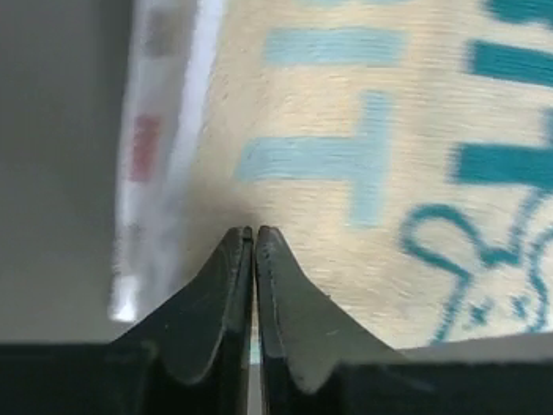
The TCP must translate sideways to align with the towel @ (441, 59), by 4.8 centimetres to the right.
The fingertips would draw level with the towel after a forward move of 4.0 centimetres.
